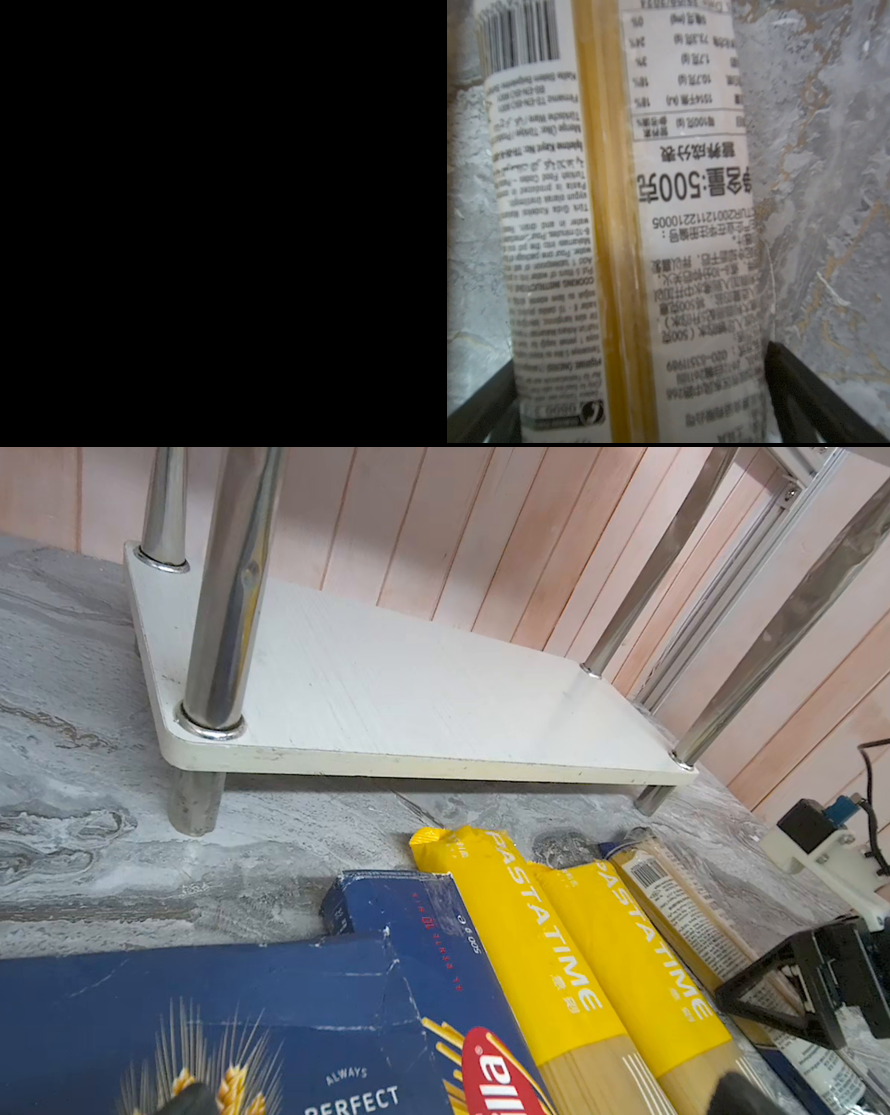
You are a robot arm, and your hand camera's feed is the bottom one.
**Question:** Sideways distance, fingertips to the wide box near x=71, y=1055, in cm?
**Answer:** 9.6cm to the left.

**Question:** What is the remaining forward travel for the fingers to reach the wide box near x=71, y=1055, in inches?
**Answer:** About 1.1in.

